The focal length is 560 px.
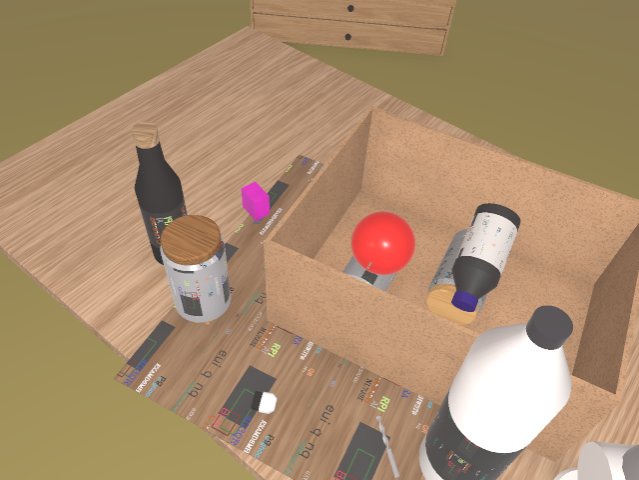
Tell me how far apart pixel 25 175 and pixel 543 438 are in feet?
2.860

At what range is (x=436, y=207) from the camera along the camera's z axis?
0.882m

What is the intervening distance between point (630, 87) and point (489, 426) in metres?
2.408

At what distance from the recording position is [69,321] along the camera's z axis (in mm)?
1534

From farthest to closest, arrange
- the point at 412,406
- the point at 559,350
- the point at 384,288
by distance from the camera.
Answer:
the point at 384,288 > the point at 412,406 > the point at 559,350

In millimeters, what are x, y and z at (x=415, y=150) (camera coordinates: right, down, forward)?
(143, -133, 825)

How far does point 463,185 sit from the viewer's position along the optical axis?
82.6 cm

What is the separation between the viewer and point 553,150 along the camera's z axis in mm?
2105

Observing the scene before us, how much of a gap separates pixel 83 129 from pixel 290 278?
0.580 meters

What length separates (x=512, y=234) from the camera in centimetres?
70.4

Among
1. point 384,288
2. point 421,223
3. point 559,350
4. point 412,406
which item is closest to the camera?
point 559,350

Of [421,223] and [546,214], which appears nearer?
[546,214]

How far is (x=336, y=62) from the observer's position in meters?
2.419

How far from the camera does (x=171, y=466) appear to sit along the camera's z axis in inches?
51.18

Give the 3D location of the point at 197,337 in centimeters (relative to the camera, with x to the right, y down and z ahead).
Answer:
(-16.5, 13.1, 74.7)

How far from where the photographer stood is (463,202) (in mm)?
849

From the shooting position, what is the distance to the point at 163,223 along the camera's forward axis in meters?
0.751

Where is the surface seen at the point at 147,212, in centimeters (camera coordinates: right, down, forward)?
(-22.9, -3.6, 73.7)

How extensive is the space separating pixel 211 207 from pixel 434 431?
19.81 inches

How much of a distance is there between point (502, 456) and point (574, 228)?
0.392 meters

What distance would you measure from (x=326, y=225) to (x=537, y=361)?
448 millimetres

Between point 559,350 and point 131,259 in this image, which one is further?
point 131,259

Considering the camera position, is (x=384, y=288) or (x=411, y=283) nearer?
(x=384, y=288)
